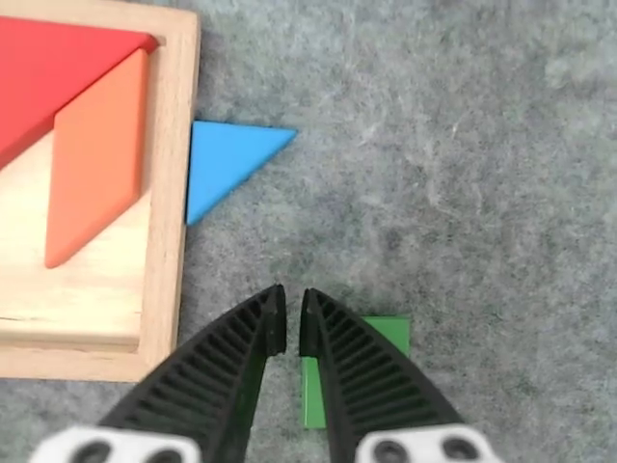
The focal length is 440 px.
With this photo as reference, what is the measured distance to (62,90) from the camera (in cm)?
13.9

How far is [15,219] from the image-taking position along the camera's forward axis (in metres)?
0.14

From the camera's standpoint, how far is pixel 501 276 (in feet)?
0.53

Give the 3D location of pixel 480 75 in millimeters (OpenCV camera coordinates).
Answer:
(65, -56, 162)

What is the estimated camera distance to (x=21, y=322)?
0.463ft

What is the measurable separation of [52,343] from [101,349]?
17mm

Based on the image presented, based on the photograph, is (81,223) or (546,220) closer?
(81,223)

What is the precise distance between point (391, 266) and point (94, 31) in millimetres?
125

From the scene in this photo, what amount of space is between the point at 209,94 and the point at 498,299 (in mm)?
127

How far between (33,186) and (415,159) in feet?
0.43

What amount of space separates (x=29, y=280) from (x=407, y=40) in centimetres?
15.4

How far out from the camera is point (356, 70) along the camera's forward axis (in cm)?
15.8

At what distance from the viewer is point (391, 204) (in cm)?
15.8

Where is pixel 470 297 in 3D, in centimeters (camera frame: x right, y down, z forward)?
(6.0, 2.6, 15.9)

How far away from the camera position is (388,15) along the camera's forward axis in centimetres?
16.0

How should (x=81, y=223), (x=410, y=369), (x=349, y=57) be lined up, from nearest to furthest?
(x=410, y=369) < (x=81, y=223) < (x=349, y=57)

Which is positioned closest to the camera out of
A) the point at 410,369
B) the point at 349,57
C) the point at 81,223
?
the point at 410,369

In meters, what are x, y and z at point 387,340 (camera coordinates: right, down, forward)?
(0.019, 0.027, 0.103)

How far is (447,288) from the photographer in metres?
0.16

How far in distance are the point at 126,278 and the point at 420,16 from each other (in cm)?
13.8

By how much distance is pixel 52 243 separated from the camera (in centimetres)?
13.8

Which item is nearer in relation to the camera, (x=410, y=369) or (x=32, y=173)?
(x=410, y=369)
